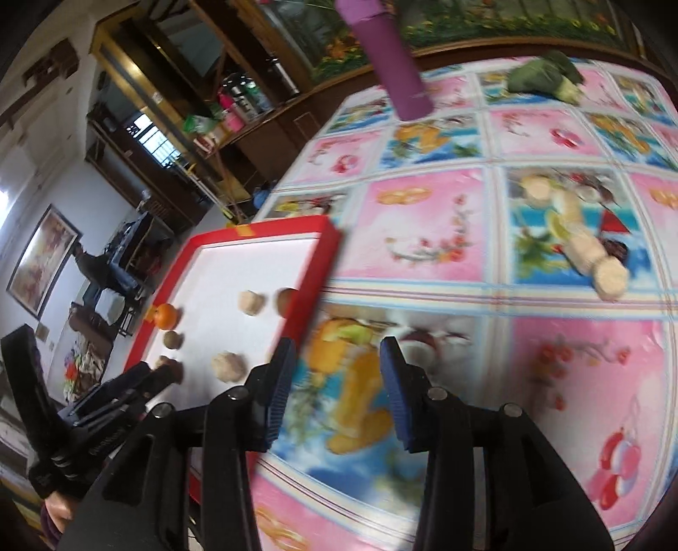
**Which is farther from the spot the photo was taken from, point [149, 106] or point [285, 370]? Answer in a sentence.**
Point [149, 106] is farther.

**If I'm looking through this camera, how far away is point [137, 307] in centimeters? Tell me briefly.**
About 283.7 centimetres.

**Length of the straight line joining point [149, 106] and point [285, 370] in centimeters? Tell me briefly.**
248.1 centimetres

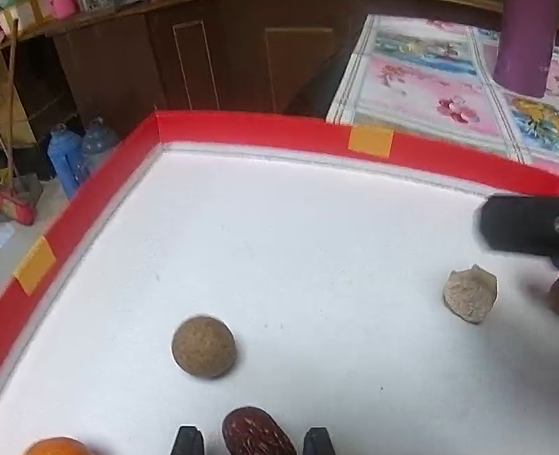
**If I'm looking through this camera, how far away is point [543, 389] in centimeters? Tell me briefly.**
About 14.5 centimetres.

**Length of the straight line joining point [355, 185] and point [543, 389] in centimeters? Tell me briefly.**
14.8 centimetres

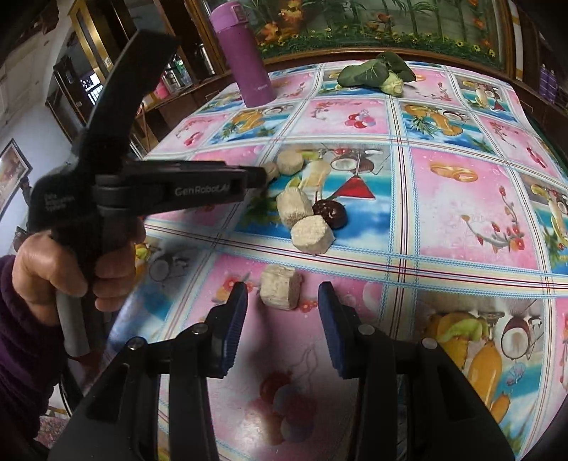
**If I'm looking through this camera, how far away is point [181, 264] in centimeters? Tell me briefly.**
About 17.8 centimetres.

**Length of the straight line joining point [261, 74] and point [147, 183] in centimeters? Tell me briefly.**
36.7 centimetres

